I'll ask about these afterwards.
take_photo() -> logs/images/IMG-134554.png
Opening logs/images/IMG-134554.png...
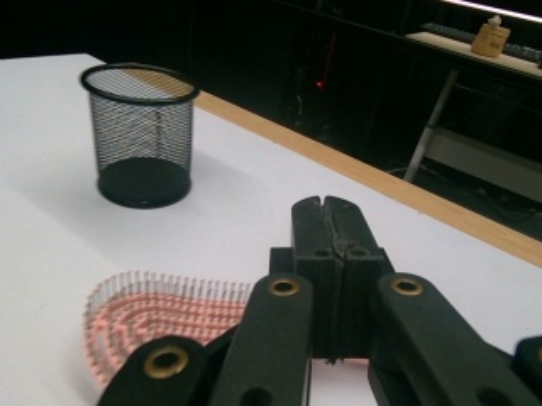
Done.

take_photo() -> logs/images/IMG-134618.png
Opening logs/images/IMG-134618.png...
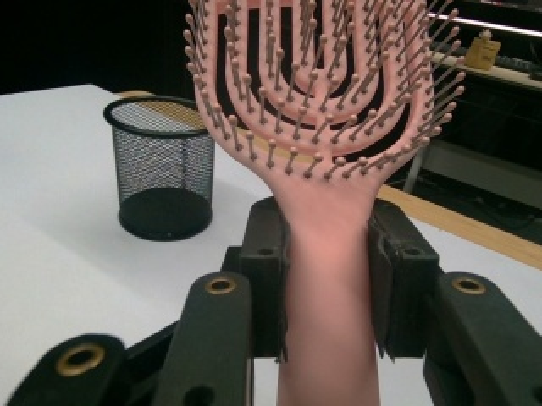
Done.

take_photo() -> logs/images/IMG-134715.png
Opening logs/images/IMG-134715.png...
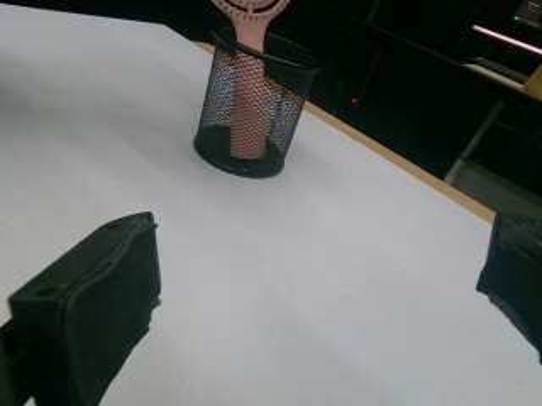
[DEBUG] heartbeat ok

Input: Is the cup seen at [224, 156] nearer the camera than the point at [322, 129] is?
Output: yes
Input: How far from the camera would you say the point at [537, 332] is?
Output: approx. 7.1 cm
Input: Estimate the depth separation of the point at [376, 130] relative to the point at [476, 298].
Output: approx. 152.2 cm
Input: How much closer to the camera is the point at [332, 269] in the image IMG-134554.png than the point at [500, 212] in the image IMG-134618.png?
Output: 178.4 cm
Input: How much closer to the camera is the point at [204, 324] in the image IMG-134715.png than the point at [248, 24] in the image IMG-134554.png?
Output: 141.3 cm
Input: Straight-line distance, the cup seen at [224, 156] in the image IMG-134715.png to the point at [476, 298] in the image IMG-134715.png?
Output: approx. 22.3 cm
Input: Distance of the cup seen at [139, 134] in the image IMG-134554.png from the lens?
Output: approx. 28.7 cm
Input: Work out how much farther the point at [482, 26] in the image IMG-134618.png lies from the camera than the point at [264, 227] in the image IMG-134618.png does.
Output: approx. 122.9 cm
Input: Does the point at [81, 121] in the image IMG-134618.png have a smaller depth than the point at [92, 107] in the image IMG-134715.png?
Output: no
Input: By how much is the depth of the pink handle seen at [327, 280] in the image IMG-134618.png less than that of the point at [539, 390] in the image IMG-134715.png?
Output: 12.1 cm
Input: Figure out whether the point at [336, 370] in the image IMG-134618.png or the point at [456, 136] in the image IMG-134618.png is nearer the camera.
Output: the point at [336, 370] in the image IMG-134618.png
